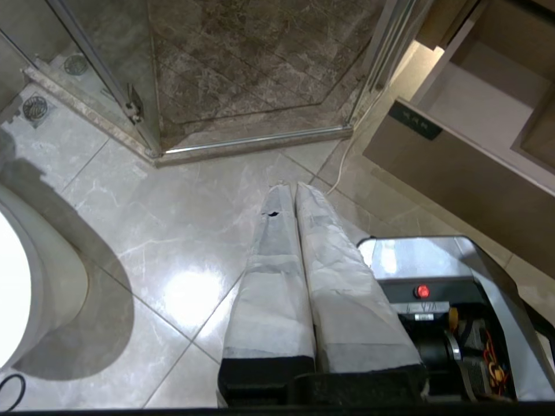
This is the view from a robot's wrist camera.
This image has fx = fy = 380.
Out of the spot at pixel (258, 177) and the drawer at (491, 103), closest to the camera is the drawer at (491, 103).
The depth of the spot at pixel (187, 204) is 111.2 centimeters.
The camera sees the spot at pixel (6, 97) at a depth of 116.8 centimeters.
In this image, the depth of the spot at pixel (180, 70) is roughly 122.2 centimeters.
The Euclidean distance from the spot at pixel (384, 110) to the drawer at (491, 103) measures 33.4 centimeters.
The depth of the spot at pixel (336, 110) is 119.8 centimeters.
Judging by eye, the spot at pixel (384, 110) is 121.1 centimeters from the camera.
